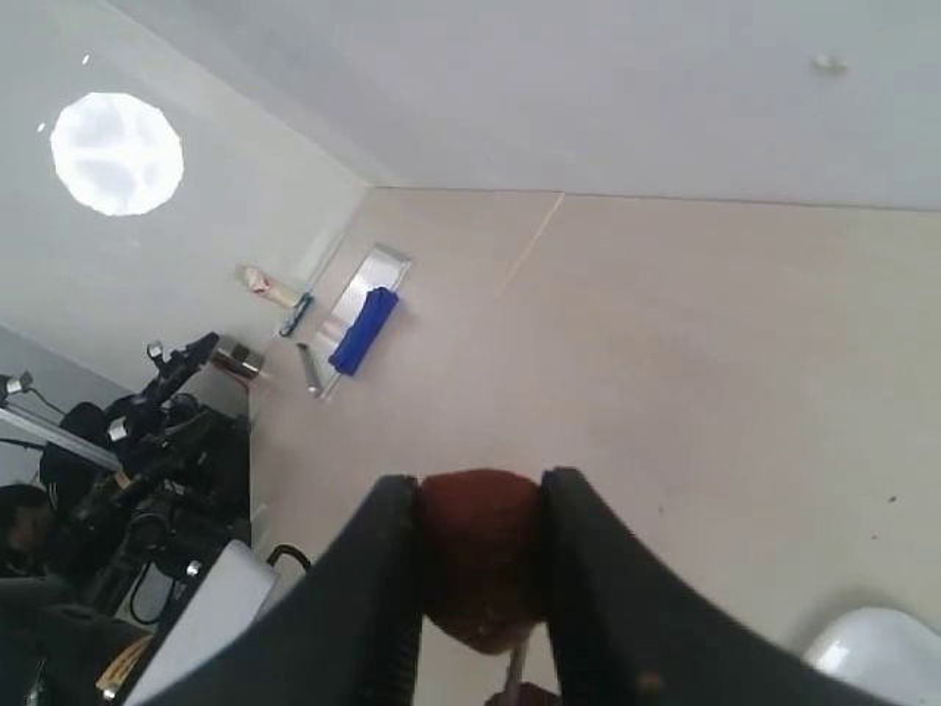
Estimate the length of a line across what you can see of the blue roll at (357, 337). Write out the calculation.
Actual span ~ 16.2 cm
Edge pixels: (337, 371), (387, 290)
Span in pixels = sqrt((387 - 337)**2 + (371 - 290)**2) = 95 px
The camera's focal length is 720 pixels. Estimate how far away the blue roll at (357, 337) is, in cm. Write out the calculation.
Depth = focal length * actual span / span in pixels = 720 * 16.2 / 95 = 122.8 cm
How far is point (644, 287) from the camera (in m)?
0.62
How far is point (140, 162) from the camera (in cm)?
182.9
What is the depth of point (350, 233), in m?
1.96
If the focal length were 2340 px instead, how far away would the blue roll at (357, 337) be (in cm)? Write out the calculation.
Depth = focal length * actual span / span in pixels = 2340 * 16.2 / 95 = 399.0 cm
